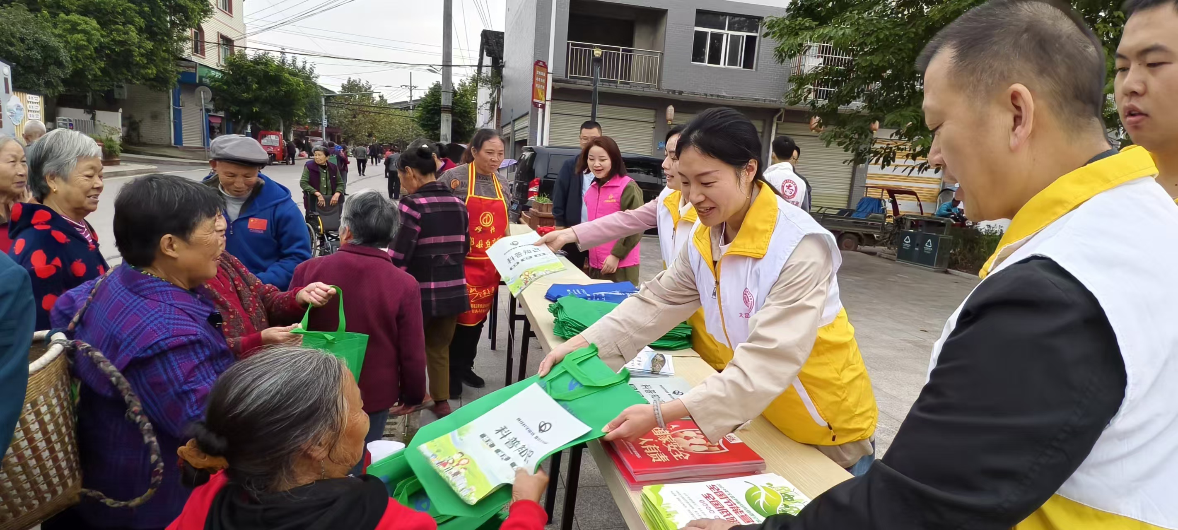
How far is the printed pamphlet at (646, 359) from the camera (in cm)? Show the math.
Opposite edges: (624, 366), (674, 366)
Physical size ≈ 18.1 cm
Apparent size = 674 - 624 = 50 px
Focal length ≈ 600 px
Distance = focal length * physical size / apparent size = 600 * 18.1 / 50 = 217.2 cm
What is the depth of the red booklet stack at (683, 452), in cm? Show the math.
Opposite edges: (617, 465), (755, 451)
Physical size ≈ 34.2 cm
Apparent size = sqrt((755 - 617)^2 + (465 - 451)^2) = 139 px
Distance = focal length * physical size / apparent size = 600 * 34.2 / 139 = 147.6 cm
